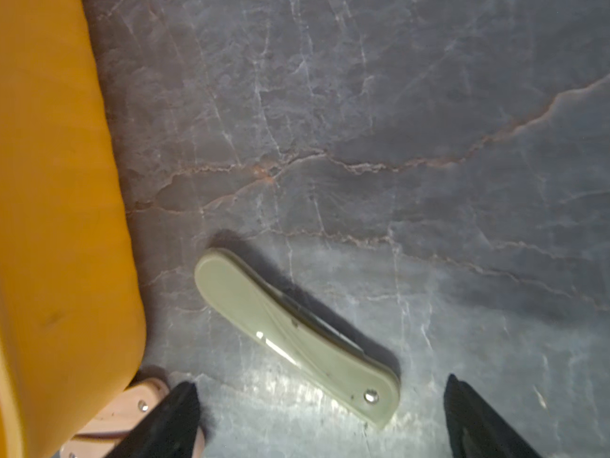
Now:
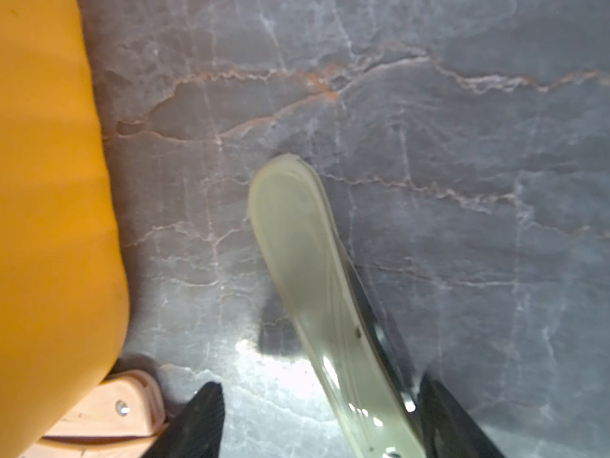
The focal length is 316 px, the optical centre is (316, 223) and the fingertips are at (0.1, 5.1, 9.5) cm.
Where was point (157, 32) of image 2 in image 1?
[159, 144]
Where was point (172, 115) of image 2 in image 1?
[171, 196]
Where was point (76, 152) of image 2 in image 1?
[110, 226]
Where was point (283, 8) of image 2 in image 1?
[236, 127]
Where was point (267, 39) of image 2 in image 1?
[228, 146]
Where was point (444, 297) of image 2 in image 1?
[355, 308]
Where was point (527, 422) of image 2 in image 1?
[421, 396]
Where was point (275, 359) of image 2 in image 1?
[249, 362]
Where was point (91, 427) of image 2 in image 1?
[121, 423]
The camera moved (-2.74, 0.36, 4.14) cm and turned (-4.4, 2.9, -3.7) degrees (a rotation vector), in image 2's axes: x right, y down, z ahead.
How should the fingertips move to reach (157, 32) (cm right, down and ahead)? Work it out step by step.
In image 1: (159, 144)
Lens distortion: small
Without the rotation = (159, 144) rotated by (4.4, -2.9, 3.7) degrees = (141, 104)
Disparity in y = 104 - 32 = 72 px
Pixels from centre = 104 - 223 = -119 px
Depth = (focal length · move down - pixels from centre · move ahead) / disparity = (316 · 0.36 - (-119) · 4.14) / 72 = (113.76 - (-492.66)) / 72 = 606.42 / 72 = 8.4 cm
Right of the camera ≈ -4.3 cm
Down from the camera ≈ -4.7 cm
Offset = (right, down, depth) - fingertips = (-4.3, -4.7, 8.4) - (0.1, 5.1, 9.5) = (-4.4, -9.8, -1.1) cm
If I closed now, would that point be between the fingertips? no
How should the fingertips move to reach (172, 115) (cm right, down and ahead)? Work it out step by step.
In image 1: (171, 196)
Lens distortion: small, but non-square pixels can throw off triangulation
Estimated depth ≈ 9.3 cm
Right of the camera ≈ -4.3 cm
Down from the camera ≈ -3.0 cm
Offset = (right, down, depth) - fingertips = (-4.3, -3.0, 9.3) - (0.1, 5.1, 9.5) = (-4.4, -8.1, -0.2) cm
If I closed now, would that point be between the fingertips? no
